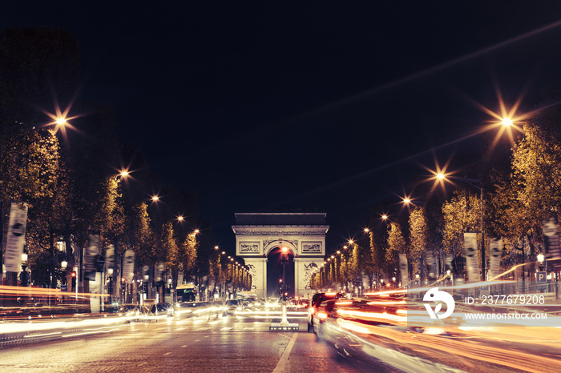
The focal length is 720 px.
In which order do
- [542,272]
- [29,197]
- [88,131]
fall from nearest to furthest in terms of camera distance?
[542,272]
[29,197]
[88,131]

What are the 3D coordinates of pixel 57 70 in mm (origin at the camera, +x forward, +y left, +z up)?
(40656, 12622, 6594)

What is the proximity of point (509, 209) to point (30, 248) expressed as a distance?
31.3 meters

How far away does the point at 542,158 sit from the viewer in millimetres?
38344

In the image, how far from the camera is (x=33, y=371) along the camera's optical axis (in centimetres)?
1429

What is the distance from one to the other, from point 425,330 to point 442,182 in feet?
131

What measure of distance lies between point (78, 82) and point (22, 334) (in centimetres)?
1905

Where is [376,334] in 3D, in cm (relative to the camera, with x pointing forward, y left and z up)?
(2419, -322, -500)

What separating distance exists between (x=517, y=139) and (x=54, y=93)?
27.6 m

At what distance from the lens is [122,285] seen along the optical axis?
260ft

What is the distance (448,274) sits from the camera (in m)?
67.2

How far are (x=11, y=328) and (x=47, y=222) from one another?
16.8m

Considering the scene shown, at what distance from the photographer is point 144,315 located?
48438 millimetres

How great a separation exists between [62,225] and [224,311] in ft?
49.2

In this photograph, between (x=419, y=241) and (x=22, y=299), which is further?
(x=419, y=241)

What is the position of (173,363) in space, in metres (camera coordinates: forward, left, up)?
(16.31, 2.43, -4.03)

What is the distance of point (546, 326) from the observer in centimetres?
2156

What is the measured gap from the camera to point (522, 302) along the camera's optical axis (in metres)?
21.3

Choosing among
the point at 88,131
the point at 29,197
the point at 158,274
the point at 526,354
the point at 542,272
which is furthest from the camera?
the point at 158,274

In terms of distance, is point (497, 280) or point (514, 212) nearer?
point (497, 280)

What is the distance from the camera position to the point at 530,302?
2095 centimetres

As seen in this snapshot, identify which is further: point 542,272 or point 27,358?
point 542,272

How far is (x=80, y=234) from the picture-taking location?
155 feet
